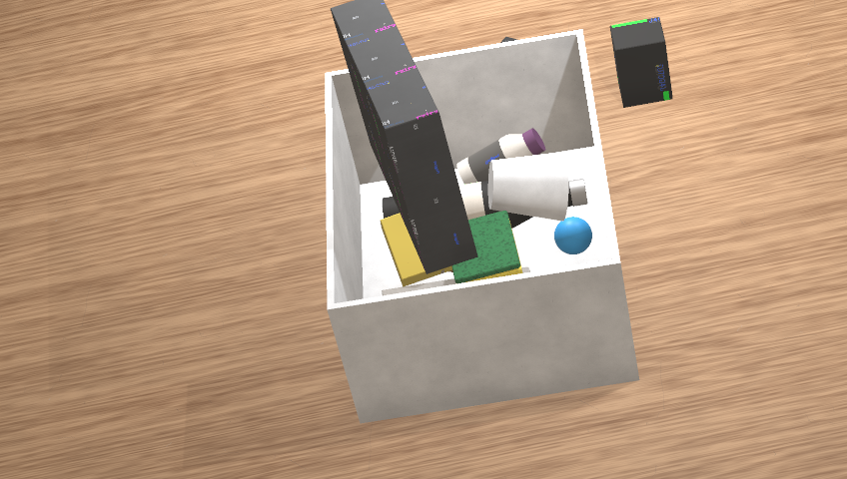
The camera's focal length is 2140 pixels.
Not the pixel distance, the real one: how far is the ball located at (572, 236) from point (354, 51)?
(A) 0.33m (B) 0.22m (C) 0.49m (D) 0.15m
A

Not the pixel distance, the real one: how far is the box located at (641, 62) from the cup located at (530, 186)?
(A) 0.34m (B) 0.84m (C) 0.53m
A

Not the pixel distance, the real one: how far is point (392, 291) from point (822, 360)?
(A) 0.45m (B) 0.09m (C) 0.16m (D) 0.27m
A

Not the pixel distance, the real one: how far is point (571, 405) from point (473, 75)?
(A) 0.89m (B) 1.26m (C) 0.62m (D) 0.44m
D

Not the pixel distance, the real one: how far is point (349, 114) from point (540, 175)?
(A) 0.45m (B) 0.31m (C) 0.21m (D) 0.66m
B

